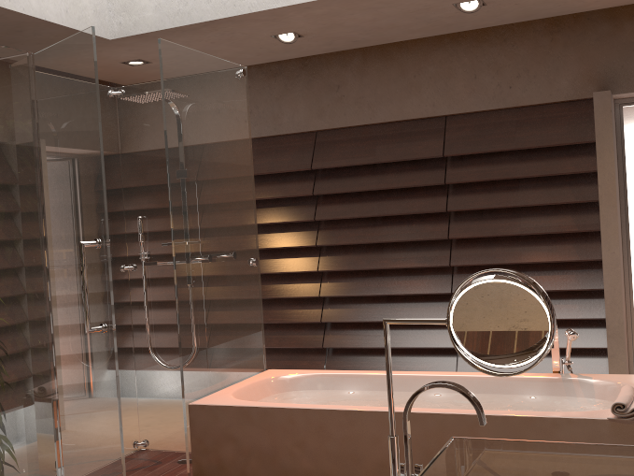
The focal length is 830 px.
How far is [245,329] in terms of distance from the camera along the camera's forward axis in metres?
4.44

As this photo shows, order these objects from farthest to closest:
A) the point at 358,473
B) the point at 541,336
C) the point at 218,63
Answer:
the point at 218,63
the point at 358,473
the point at 541,336

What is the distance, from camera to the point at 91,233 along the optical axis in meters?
3.60

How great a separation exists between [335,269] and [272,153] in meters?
1.03

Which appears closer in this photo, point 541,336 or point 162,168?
point 541,336

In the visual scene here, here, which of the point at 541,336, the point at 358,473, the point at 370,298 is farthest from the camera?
the point at 370,298

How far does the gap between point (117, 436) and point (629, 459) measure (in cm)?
240

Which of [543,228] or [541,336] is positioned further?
[543,228]

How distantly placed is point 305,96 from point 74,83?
9.18ft

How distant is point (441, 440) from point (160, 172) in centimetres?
238

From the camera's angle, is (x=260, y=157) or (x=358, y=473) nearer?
(x=358, y=473)

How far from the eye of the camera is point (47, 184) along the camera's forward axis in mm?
3886

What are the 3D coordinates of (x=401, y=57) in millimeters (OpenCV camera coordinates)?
(599, -1277, 5937)

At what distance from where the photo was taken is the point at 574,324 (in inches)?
220

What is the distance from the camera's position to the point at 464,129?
19.1 feet

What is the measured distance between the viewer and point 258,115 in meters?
6.37

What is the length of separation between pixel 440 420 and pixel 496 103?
2939mm

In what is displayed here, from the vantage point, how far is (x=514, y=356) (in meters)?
1.44

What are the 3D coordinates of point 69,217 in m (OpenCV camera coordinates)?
(-1.13, -0.09, 3.74)

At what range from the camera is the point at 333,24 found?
5066 mm

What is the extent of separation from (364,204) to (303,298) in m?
0.87

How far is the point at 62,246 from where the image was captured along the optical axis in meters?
3.81

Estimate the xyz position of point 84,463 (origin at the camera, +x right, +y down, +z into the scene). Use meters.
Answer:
(-1.08, 1.04, 3.77)
